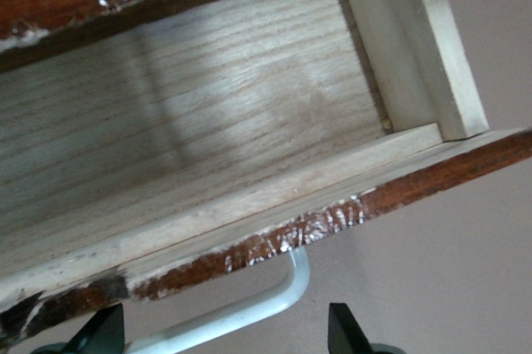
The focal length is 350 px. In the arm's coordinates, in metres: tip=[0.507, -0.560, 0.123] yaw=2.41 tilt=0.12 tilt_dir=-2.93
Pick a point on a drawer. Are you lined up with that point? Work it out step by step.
Drawer: pixel (144, 163)
Spot straight below the gripper: (226, 310)
Gap right in the picture ≈ -0.038 m
Gap up in the picture ≈ 0.076 m
Picture right, in the arm's axes = (cos(yaw), sin(yaw)) = (cos(2.41), sin(2.41)) = (-0.744, 0.668)
Picture up, in the arm's axes = (-sin(yaw), cos(yaw)) = (-0.668, -0.744)
Move = gap right × picture right + gap up × picture up = -0.038 × (-0.744, 0.668) + 0.076 × (-0.668, -0.744) = (-0.022, -0.082) m
New position = tip + move = (0.507, -0.560) + (-0.022, -0.082) = (0.485, -0.642) m
Distance to move = √((-0.022)² + (-0.082)²) = 0.085 m
Lined up (within 0.02 m)? 0.085 ≥ 0.02, so no
